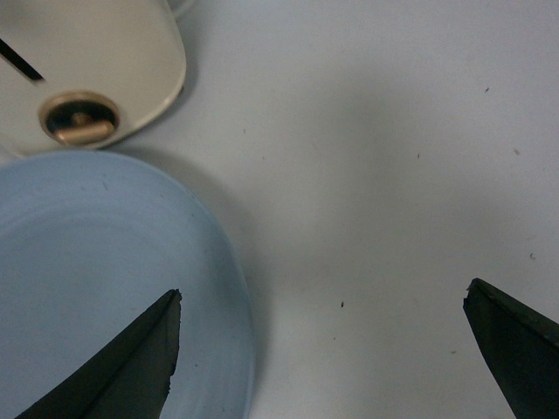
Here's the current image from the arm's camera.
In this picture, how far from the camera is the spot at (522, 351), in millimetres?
about 79 millimetres
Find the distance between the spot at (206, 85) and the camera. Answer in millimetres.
about 250 millimetres
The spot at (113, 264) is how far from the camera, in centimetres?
about 20.5 centimetres
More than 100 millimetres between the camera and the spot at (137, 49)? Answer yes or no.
yes
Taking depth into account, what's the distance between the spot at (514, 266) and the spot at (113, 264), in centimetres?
about 22.5 centimetres
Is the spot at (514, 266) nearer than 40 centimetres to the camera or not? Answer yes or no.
yes
